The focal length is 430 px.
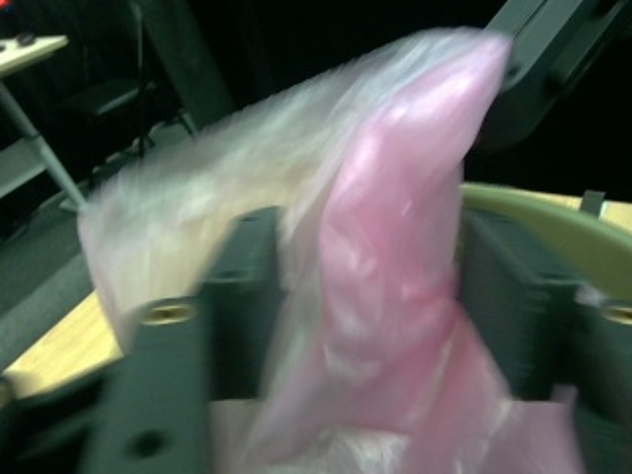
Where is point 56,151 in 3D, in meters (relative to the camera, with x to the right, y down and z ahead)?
(-1.209, -0.401, 2.053)

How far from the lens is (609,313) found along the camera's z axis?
6.9 cm

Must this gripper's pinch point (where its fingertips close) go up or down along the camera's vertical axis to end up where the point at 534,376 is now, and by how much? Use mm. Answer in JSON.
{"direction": "down", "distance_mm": 18}

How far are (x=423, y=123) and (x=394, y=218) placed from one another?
0.022 metres

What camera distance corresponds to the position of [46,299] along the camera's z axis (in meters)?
1.629

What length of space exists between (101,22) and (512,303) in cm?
253.6

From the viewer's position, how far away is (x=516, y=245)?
85mm

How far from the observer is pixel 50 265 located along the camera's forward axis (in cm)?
179.1

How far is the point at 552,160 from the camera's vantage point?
3.488ft

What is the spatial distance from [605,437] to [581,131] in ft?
3.674

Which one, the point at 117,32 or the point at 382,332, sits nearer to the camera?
the point at 382,332

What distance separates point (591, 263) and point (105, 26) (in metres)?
2.500

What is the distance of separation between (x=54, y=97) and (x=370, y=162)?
2.343 meters

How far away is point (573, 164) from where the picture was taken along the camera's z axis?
104.1 cm

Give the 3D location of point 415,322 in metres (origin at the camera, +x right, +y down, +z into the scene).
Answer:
(0.024, 0.021, 0.103)

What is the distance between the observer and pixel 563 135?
1.005 metres

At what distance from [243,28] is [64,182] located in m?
1.182

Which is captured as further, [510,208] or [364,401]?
[510,208]

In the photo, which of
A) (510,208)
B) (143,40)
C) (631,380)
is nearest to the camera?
(631,380)

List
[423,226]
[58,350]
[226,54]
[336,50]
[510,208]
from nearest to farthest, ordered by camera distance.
[423,226] < [510,208] < [58,350] < [336,50] < [226,54]

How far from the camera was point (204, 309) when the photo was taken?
75 mm

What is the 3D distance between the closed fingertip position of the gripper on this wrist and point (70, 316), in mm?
507

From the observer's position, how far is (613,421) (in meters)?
0.059

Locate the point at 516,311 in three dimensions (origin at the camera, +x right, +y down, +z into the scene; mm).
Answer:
(36, 13, 76)

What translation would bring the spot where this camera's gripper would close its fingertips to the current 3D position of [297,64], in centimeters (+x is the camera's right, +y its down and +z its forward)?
(-7.1, -53.4, 119.8)

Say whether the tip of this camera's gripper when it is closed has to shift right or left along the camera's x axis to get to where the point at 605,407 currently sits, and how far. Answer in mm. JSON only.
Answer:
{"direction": "right", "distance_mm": 28}

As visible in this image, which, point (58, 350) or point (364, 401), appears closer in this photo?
point (364, 401)
